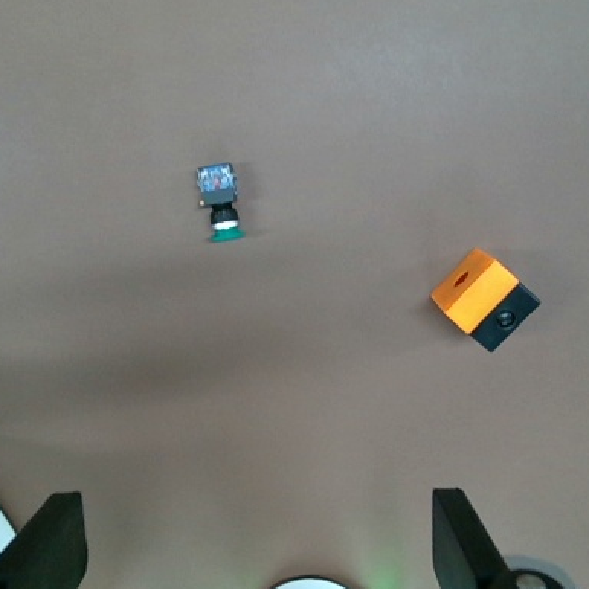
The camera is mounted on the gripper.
### the orange block, width
I need it in centimetres.
My estimate is 7.2cm.

### In this picture, how far from the camera is the orange block? I need it in centimetres.
It's 57.4cm away.

